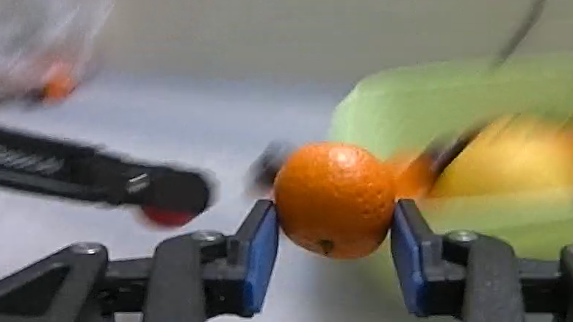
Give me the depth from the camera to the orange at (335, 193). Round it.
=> 14 cm, roughly.
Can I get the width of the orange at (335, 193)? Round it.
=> Just about 3 cm.
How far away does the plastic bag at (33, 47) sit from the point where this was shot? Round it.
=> The plastic bag at (33, 47) sits about 62 cm away.
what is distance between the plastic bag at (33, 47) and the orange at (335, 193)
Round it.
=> It comes to 63 cm.
